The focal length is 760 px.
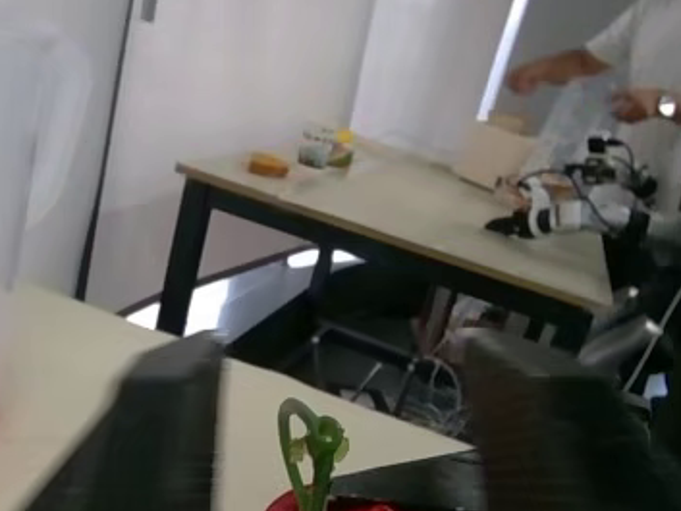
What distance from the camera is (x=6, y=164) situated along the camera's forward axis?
0.393 m

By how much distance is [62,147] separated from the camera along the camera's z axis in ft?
1.531

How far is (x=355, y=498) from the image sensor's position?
11.0 centimetres

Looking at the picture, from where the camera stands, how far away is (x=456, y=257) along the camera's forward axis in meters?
1.235

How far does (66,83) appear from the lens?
0.442 metres

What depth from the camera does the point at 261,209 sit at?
4.278ft

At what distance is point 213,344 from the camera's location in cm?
9.1

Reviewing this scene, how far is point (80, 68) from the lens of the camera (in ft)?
1.500

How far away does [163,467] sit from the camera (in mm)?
64
